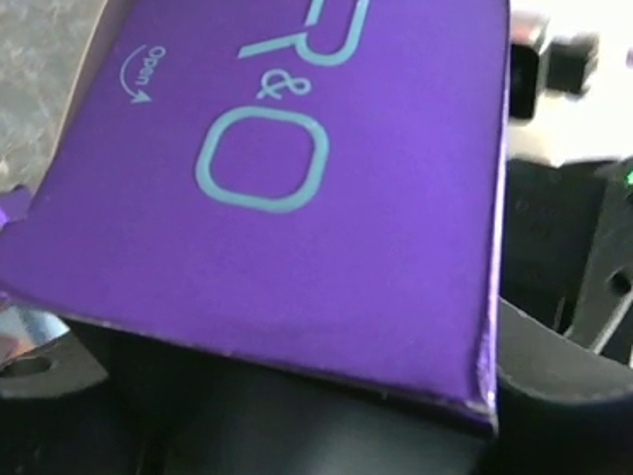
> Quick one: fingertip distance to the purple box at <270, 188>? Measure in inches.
3.4 in
